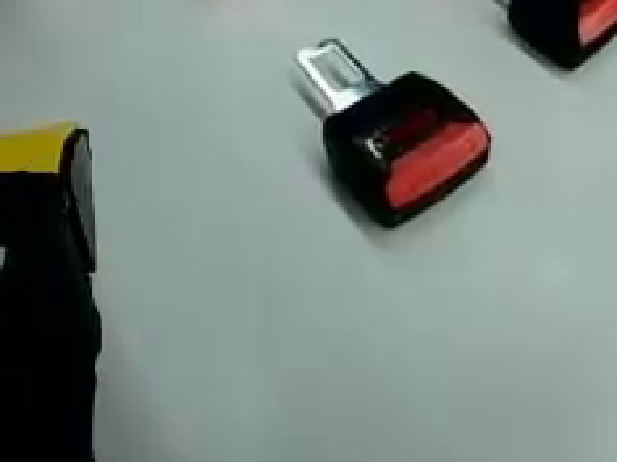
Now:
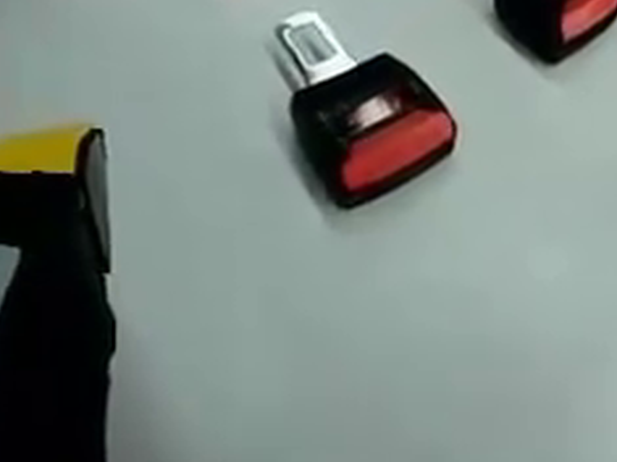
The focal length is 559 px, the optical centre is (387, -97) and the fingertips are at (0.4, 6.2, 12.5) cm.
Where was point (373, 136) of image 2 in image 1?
[412, 154]
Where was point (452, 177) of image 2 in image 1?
[485, 188]
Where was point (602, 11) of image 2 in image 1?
[613, 15]
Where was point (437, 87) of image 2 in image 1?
[469, 101]
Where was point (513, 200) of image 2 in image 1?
[549, 205]
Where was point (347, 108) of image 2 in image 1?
[385, 129]
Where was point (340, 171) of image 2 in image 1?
[382, 191]
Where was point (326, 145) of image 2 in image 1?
[365, 167]
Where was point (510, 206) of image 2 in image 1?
[547, 210]
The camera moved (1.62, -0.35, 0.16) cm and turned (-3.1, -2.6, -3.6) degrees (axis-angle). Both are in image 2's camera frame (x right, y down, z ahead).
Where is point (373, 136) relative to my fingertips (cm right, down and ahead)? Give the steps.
In image 1: (412, 154)
Lens distortion: noticeable, but triangulation still works here
Corrected for the turn = (412, 154) rotated by (3.1, 2.6, 3.6) degrees = (422, 121)
Disparity in x = 422 - 373 = 49 px
Pixels from centre = 422 - 387 = 35 px
Depth = (focal length * move right - pixels from centre * move ahead) / disparity = (559 * 1.62 - 35 * 0.16) / 49 = (905.58 - 5.6) / 49 = 899.98 / 49 = 18.4 cm
Right of the camera: about -0.5 cm
Down from the camera: about 8.2 cm
Offset = (right, down, depth) - fingertips = (-0.5, 8.2, 18.4) - (0.4, 6.2, 12.5) = (-0.9, 2.0, 5.9) cm
Would closing now pinch that exact spot? no
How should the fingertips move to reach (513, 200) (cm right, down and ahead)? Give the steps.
In image 1: (549, 205)
Lens distortion: too large to triangulate
Depth by eye: about 19.0 cm
Right of the camera: about 4.9 cm
Down from the camera: about 11.5 cm
Offset = (right, down, depth) - fingertips = (4.9, 11.5, 19.0) - (0.4, 6.2, 12.5) = (4.5, 5.3, 6.5) cm
Would closing now pinch that exact spot? no
